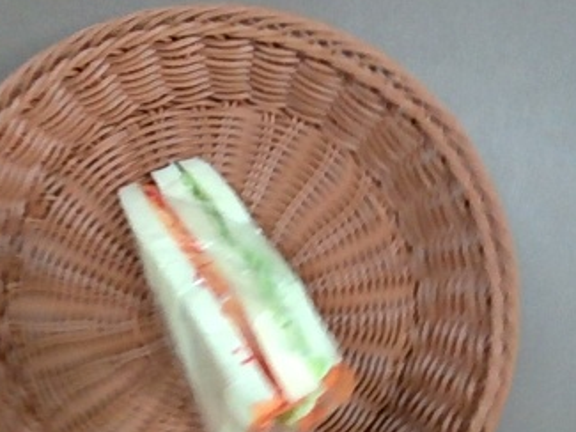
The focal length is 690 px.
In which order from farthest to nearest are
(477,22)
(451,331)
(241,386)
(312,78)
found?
(477,22), (451,331), (312,78), (241,386)

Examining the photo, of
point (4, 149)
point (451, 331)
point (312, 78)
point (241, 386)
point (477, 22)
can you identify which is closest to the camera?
point (241, 386)

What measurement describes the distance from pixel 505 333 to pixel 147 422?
0.19 m

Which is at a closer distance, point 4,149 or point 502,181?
point 4,149

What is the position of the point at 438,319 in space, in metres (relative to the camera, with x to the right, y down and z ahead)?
(0.077, 0.054, 0.365)

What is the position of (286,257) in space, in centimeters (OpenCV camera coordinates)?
(-0.2, 2.2, 36.0)

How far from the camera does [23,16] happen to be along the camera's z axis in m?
0.35

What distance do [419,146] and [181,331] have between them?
5.63 inches

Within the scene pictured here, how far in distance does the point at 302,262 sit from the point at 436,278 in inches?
2.72

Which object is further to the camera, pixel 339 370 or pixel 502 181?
pixel 502 181

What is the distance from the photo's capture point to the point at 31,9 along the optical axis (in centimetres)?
35.0

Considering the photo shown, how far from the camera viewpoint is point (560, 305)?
1.310 feet

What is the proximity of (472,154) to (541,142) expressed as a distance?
8.0cm

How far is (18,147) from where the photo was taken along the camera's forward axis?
31.6 centimetres

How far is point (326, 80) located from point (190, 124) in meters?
0.07

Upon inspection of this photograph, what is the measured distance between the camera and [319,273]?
364 millimetres

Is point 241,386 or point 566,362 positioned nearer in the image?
point 241,386

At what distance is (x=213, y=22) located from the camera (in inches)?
12.20

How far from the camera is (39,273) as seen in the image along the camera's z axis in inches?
13.63

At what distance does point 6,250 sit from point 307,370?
0.18 m

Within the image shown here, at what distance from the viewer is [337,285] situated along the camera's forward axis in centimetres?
36.5

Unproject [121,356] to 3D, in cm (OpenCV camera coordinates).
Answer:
(-8.8, 7.5, 35.3)

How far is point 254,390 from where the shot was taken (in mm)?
244
